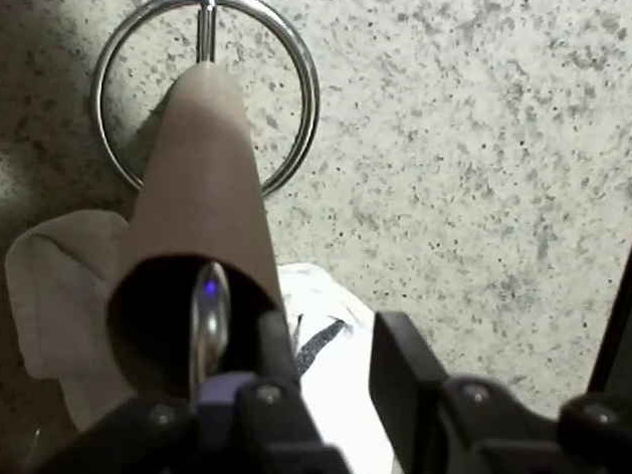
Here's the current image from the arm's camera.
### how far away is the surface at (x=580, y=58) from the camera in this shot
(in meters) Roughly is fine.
0.46 meters

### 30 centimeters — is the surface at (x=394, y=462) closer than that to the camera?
no

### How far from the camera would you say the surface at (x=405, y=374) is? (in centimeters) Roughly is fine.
15 centimeters

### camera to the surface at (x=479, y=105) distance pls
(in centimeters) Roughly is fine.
46 centimeters

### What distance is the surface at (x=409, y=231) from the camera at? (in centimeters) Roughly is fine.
49 centimeters

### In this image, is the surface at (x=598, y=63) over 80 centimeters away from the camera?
no

